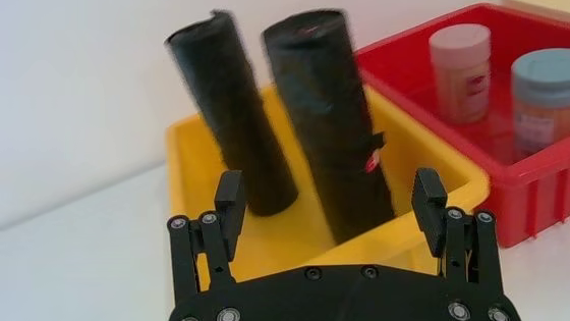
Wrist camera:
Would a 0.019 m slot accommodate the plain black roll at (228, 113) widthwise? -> Nope.
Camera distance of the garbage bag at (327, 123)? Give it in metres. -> 0.216 m.
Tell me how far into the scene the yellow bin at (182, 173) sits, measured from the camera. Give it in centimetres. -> That's 32.0 cm.
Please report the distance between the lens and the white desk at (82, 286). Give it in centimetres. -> 32.1 cm or so.
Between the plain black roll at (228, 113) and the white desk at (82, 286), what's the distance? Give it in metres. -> Roughly 0.194 m.
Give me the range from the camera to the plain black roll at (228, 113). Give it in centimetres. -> The camera is 27.6 cm from the plain black roll at (228, 113).
